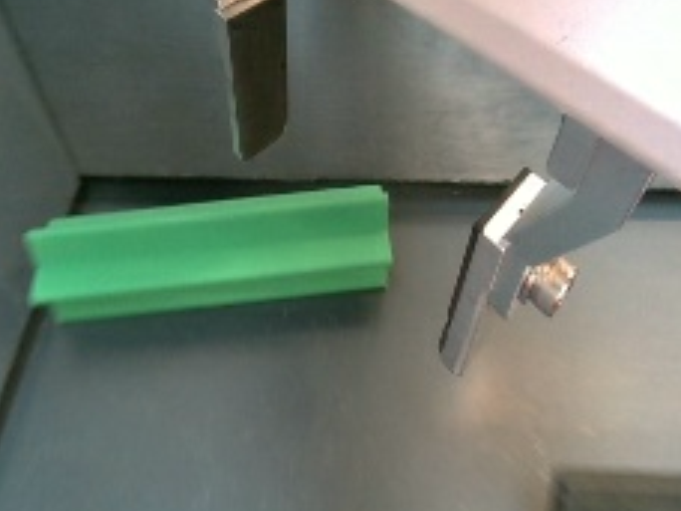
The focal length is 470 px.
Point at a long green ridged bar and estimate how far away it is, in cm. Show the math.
Position in the image: (327, 240)
Edge pixels: (37, 273), (387, 235)
Size in pixels = sqrt((387 - 37)^2 + (273 - 235)^2) = 352 px
Real size: about 14.8 cm
Distance = focal length * real size / size in pixels = 470 * 14.8 / 352 = 19.8 cm
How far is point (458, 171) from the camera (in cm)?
22.6
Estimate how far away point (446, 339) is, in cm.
13.5
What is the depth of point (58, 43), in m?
0.229
